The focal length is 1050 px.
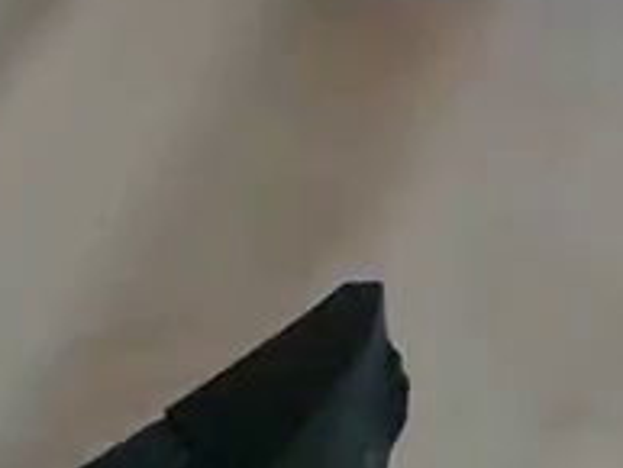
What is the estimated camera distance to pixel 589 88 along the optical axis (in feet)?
0.745

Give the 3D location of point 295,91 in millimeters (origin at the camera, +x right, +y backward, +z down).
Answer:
(-3, -235, -32)

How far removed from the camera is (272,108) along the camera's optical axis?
9.21 inches

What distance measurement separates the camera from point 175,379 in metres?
0.207

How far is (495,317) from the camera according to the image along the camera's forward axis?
8.04 inches

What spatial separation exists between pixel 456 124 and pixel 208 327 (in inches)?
2.64

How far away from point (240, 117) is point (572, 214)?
7.5cm

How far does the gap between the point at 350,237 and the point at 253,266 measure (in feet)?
0.065

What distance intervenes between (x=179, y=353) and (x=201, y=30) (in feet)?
0.257

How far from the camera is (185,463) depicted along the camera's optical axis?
0.237 feet

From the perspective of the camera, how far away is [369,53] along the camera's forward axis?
238 mm

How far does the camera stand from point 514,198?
0.216m

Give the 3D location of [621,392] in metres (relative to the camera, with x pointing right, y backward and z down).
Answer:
(0.058, -0.194, 0.030)

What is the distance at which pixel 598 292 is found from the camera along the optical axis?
8.03 inches

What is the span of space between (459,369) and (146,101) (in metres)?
0.092

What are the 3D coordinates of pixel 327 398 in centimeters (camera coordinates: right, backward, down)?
(0.2, -8.2, 1.2)

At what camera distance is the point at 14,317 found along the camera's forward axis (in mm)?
217

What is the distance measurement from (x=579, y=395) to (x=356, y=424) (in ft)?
0.376
